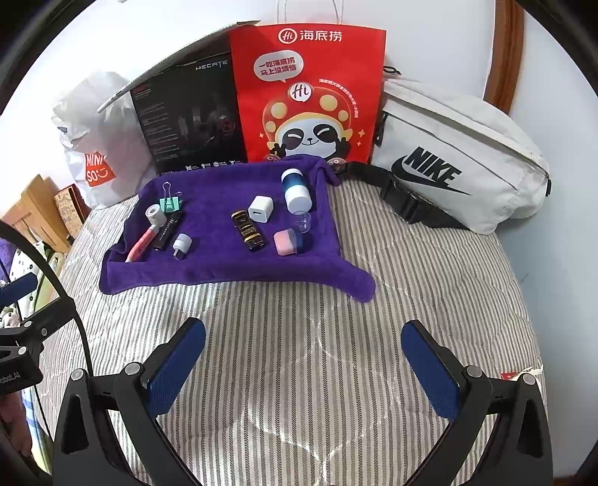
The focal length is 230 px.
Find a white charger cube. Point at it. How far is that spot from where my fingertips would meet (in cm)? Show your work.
Where the fingertips would meet: pixel (306, 316), depth ≈ 12.9 cm
White charger cube: pixel (260, 209), depth ≈ 31.1 cm
Ahead = object depth - fingertip depth = 31.1 - 12.9 = 18.2 cm
Right of the fingertips ≈ -6.1 cm
Down from the fingertips ≈ -9.7 cm
Total distance = sqrt(ahead^2 + right^2 + down^2) = sqrt(18.2^2 + (-6.1)^2 + (-9.7)^2) = 21.5 cm
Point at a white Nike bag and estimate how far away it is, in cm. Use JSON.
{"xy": [451, 147], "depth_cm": 26.7}
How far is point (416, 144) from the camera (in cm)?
30.5
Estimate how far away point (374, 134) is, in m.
0.36
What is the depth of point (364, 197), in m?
0.37
